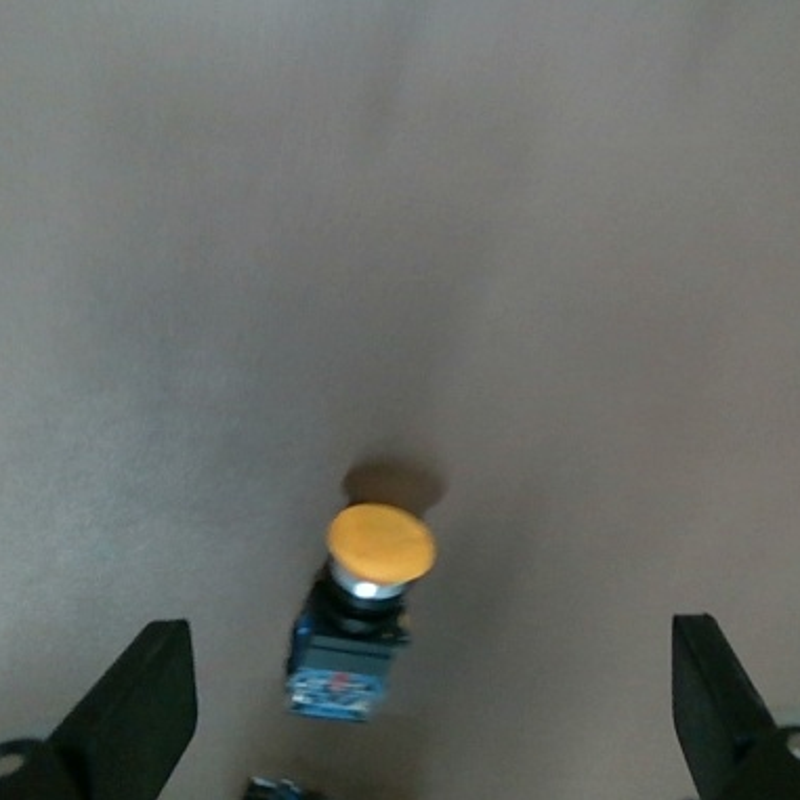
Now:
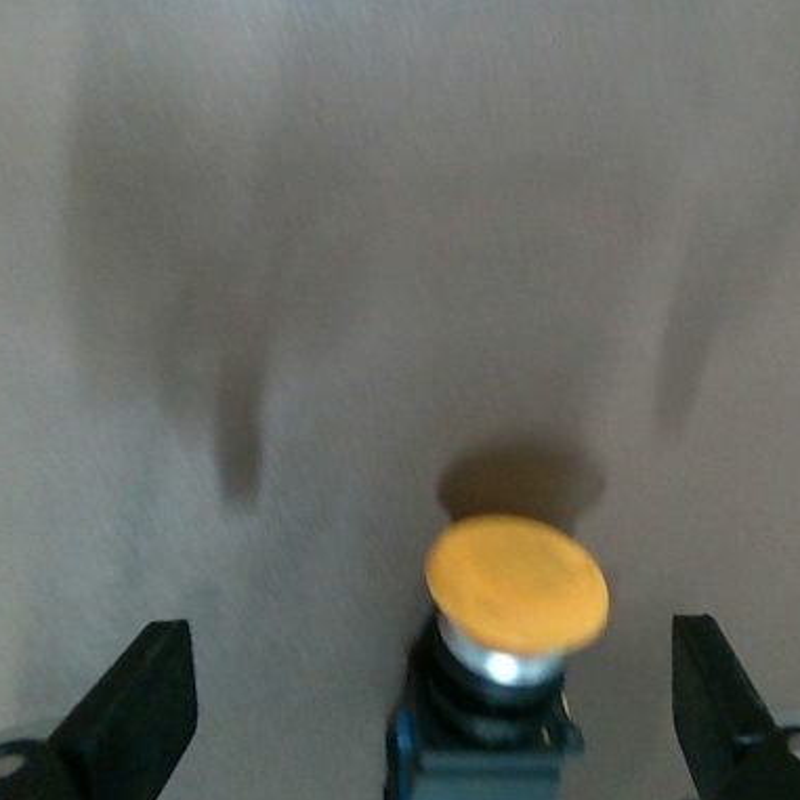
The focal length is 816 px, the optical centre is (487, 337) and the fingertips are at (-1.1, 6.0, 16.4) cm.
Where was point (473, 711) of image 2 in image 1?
[346, 615]
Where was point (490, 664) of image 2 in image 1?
[358, 588]
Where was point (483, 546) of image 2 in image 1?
[364, 521]
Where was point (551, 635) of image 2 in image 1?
[398, 575]
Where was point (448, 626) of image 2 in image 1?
[336, 565]
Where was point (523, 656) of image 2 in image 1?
[379, 585]
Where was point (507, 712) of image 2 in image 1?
[365, 617]
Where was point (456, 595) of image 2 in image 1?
[344, 548]
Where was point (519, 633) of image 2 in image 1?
[379, 572]
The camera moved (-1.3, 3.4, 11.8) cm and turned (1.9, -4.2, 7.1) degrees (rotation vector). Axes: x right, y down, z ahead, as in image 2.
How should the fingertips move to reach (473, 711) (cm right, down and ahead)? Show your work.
In image 1: (346, 615)
Lens distortion: small
With the camera's turn undone = (346, 615) rotated by (-1.9, 4.2, -7.1) degrees = (443, 655)
Shift in y = 655 - 711 = -56 px
Pixels from centre = 655 - 337 = 318 px
Depth = (focal length × move down - pixels from centre × move ahead) / shift = (816 × 3.4 - 318 × 11.8) / (-56) = (2774.4 - 3752.4) / (-56) = -978 / (-56) = 17.5 cm
Right of the camera = (x - centre x) × depth / focal length = (473 - 487) × 17.5 / 816 = -0.3 cm
Down from the camera = (y - centre y) × depth / focal length = (711 - 337) × 17.5 / 816 = 8.0 cm
From the fingertips = (right, down, depth) - fingertips = (-0.3, 8.0, 17.5) - (-1.1, 6.0, 16.4) = (0.8, 2.0, 1.1) cm
Would the fingertips close on that exact spot? no
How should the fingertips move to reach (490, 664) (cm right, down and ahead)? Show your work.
In image 1: (358, 588)
Lens distortion: small
With the camera's turn undone = (358, 588) rotated by (-1.9, 4.2, -7.1) degrees = (451, 626)
Shift in x = 451 - 490 = -39 px
Pixels from centre = 451 - 487 = -36 px
Depth = (focal length × move right - pixels from centre × move ahead) / shift = (816 × (-1.3) - (-36) × 11.8) / (-39) = (-1060.8 - (-424.8)) / (-39) = -636 / (-39) = 16.3 cm
Right of the camera = (x - centre x) × depth / focal length = (490 - 487) × 16.3 / 816 = 0.1 cm
Down from the camera = (y - centre y) × depth / focal length = (664 - 337) × 16.3 / 816 = 6.5 cm
From the fingertips = (right, down, depth) - fingertips = (0.1, 6.5, 16.3) - (-1.1, 6.0, 16.4) = (1.2, 0.5, -0.1) cm
Would the fingertips close on that exact spot? yes
